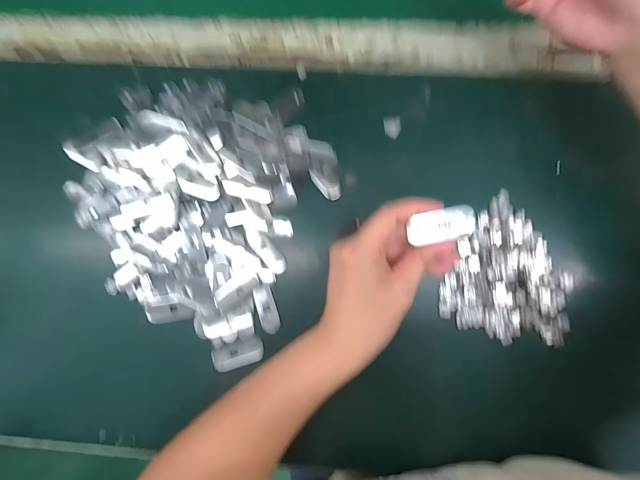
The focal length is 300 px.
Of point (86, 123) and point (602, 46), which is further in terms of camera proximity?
point (86, 123)

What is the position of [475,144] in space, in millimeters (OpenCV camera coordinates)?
(155, -95, 301)

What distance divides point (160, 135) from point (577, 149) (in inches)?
16.23

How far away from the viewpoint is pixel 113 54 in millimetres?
334

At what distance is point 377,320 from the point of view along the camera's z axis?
21.4cm

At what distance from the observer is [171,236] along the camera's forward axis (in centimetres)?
30.2

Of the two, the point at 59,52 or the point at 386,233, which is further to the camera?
the point at 59,52

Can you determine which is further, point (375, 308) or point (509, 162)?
point (509, 162)

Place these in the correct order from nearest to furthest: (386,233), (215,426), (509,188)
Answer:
(386,233)
(215,426)
(509,188)

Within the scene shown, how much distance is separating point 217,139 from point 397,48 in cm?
20.8

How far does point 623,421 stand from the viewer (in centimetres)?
32.6

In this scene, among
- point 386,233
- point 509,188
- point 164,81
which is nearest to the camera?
point 386,233

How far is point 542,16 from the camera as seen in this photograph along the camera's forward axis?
0.230 m

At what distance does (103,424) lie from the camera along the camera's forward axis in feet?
0.981

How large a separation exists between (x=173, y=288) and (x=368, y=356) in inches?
7.86

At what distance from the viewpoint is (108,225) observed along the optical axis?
30.6 centimetres

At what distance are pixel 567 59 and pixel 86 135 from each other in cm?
49.4

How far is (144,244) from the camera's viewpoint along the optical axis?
301 mm

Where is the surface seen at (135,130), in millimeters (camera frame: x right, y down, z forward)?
(-189, -112, 310)

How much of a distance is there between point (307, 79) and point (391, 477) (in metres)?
0.383

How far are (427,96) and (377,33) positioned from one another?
0.281 ft

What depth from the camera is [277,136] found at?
311 millimetres

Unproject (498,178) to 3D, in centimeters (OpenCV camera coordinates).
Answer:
(17.4, -6.0, 29.6)
